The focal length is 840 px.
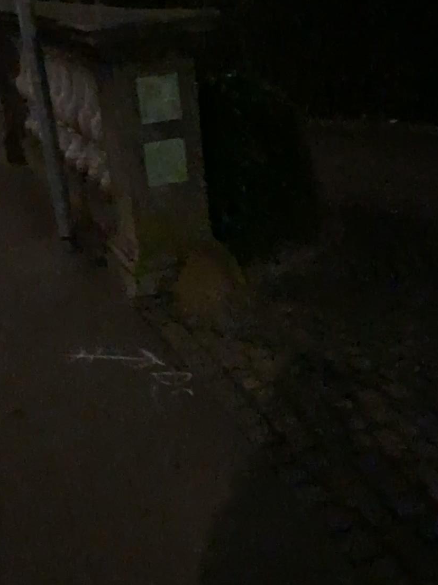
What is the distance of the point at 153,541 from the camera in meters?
2.04

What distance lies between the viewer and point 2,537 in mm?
2108

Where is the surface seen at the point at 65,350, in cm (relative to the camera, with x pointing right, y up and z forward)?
(-56, -21, 308)

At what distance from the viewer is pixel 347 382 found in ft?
9.11

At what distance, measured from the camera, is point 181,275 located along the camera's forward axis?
3.44 metres

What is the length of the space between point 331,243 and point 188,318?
1.49m

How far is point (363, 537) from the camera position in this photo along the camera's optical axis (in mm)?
2005

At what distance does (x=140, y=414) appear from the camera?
2.62 m

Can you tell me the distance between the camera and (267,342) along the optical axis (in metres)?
3.08

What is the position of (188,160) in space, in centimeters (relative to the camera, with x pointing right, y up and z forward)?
(-12, 53, 341)

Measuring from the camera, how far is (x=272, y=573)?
191 cm

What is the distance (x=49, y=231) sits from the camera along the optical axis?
4401 millimetres

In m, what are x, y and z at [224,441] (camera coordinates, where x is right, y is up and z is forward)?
(0.02, -0.44, 2.44)
